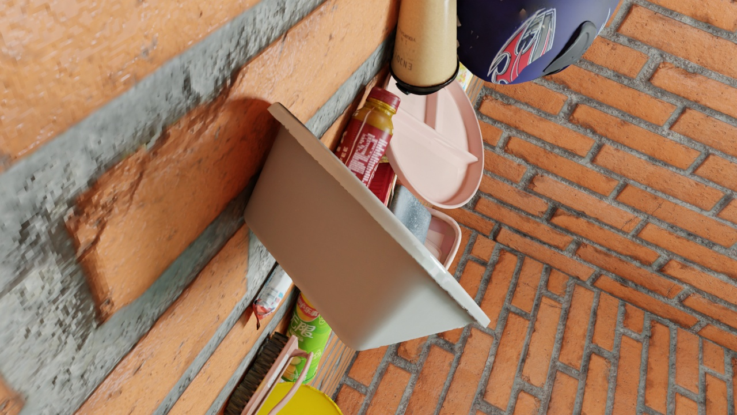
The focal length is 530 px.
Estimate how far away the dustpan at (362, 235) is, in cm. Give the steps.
Edges: (271, 104), (483, 326)
Physical size across the line of sight ~ 26.6 cm
Apparent size = sqrt((483 - 271)**2 + (326 - 104)**2) = 307 px
Depth = focal length * physical size / apparent size = 530 * 26.6 / 307 = 45.9 cm
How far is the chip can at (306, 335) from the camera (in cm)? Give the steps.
Edges: (311, 303), (285, 381)
Physical size across the line of sight ~ 13.0 cm
Apparent size = sqrt((311 - 285)**2 + (381 - 303)**2) = 82 px
Depth = focal length * physical size / apparent size = 530 * 13.0 / 82 = 84.0 cm
